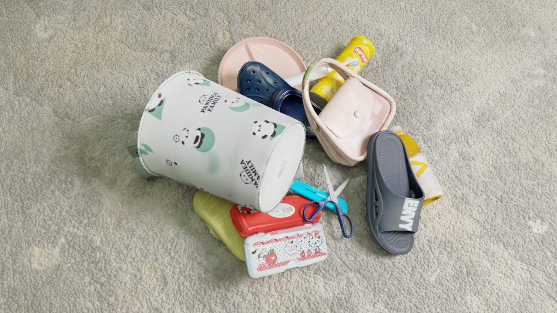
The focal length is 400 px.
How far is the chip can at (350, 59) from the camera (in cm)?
100.7
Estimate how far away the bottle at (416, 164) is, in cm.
91.0
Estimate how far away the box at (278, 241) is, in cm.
82.1
